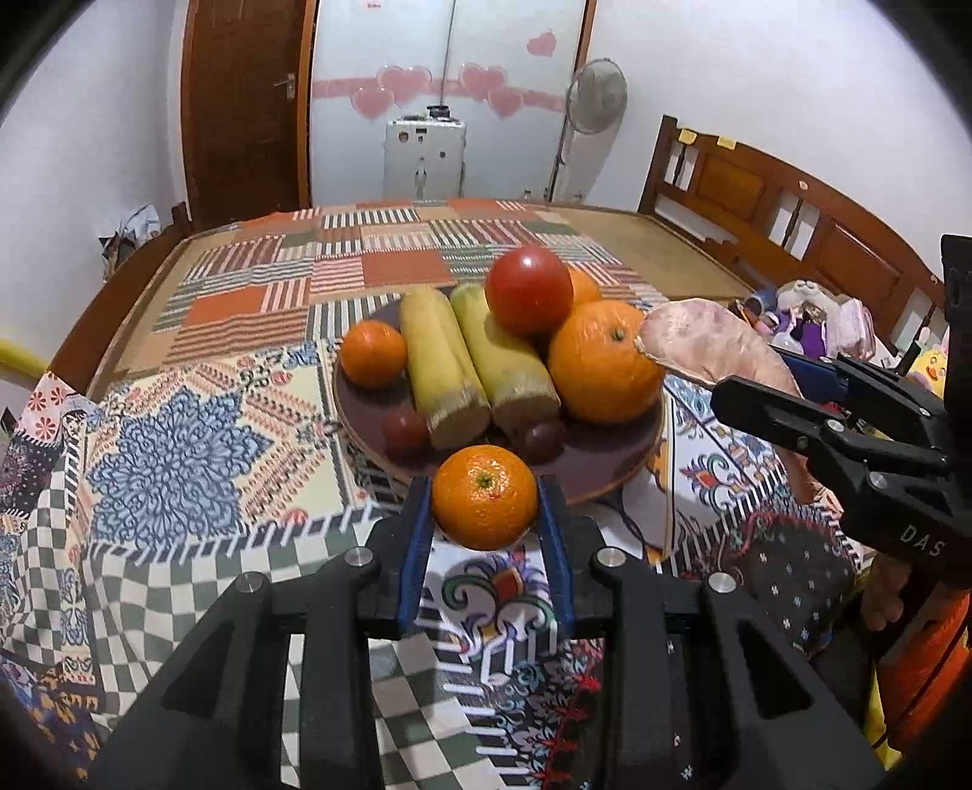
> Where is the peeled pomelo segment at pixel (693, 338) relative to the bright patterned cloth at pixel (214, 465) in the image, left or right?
Right.
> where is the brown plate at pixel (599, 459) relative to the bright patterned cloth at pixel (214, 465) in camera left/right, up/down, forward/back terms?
212 mm to the right, 7 mm up, 16 mm forward.
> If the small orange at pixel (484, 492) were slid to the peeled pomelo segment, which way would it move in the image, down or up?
Up.
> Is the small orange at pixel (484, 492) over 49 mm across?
Nope.
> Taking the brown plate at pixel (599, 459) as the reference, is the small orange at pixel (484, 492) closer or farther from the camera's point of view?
Closer.
